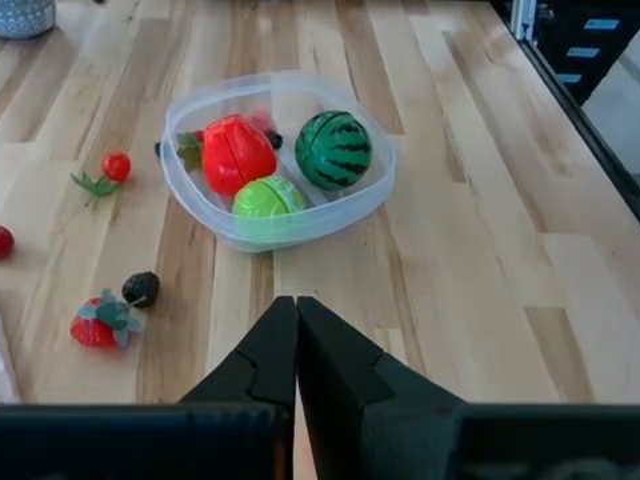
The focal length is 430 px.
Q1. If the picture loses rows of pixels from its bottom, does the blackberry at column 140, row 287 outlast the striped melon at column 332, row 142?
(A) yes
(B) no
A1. B

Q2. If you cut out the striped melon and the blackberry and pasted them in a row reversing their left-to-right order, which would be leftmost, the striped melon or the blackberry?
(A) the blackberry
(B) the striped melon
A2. B

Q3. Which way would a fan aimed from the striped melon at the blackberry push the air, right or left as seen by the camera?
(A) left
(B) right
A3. A

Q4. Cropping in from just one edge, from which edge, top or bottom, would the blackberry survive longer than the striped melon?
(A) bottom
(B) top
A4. B

